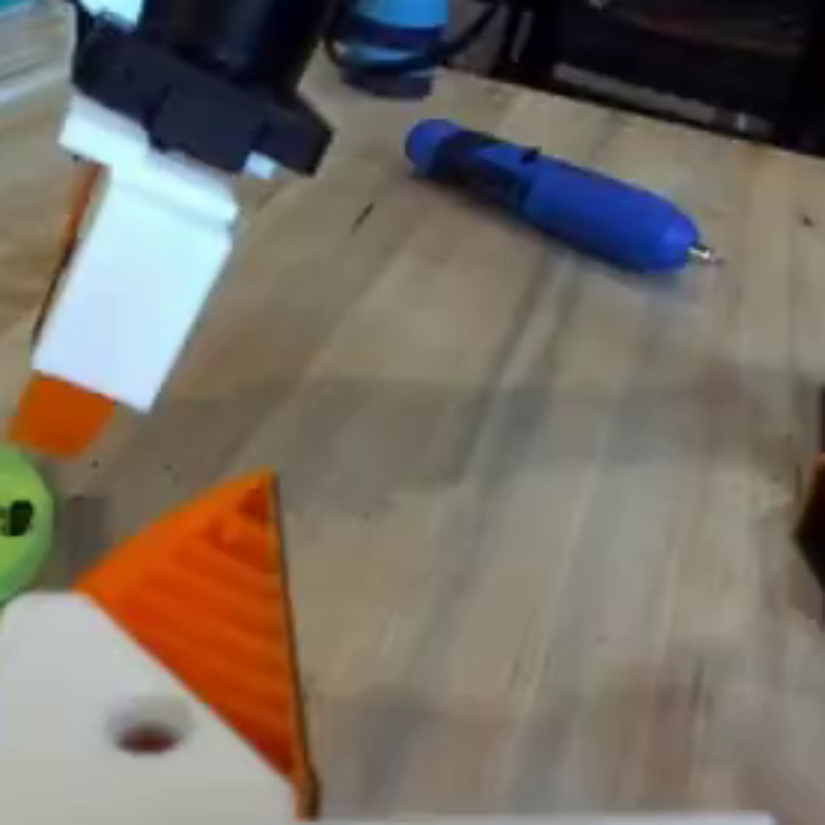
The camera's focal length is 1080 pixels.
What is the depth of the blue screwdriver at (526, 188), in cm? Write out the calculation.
Physical span ≈ 21.4 cm
Opposite edges: (407, 144), (717, 260)
Span in pixels = √((717 - 407)² + (260 - 144)²) = 331 px
Depth = focal length · physical span / span in pixels = 1080 · 21.4 / 331 = 69.8 cm
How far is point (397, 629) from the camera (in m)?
0.395
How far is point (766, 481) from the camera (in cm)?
50.0
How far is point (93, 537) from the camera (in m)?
0.415
